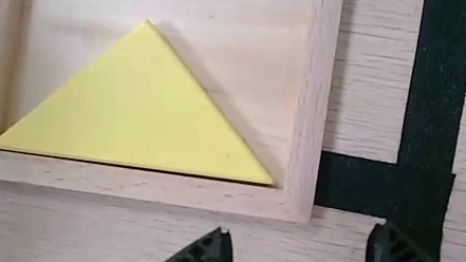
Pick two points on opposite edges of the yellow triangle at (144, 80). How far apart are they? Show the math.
Physical size ~ 4.8 cm
Edges: (133, 167), (152, 24)
Apparent size = sqrt((152 - 133)**2 + (167 - 24)**2) = 144 px
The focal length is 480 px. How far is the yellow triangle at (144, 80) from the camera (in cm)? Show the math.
Depth = focal length * physical size / apparent size = 480 * 4.8 / 144 = 16.0 cm
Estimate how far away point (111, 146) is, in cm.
15.9
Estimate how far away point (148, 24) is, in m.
0.158
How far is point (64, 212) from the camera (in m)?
0.170
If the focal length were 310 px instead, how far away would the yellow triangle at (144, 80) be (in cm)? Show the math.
Depth = focal length * physical size / apparent size = 310 * 4.8 / 144 = 10.3 cm
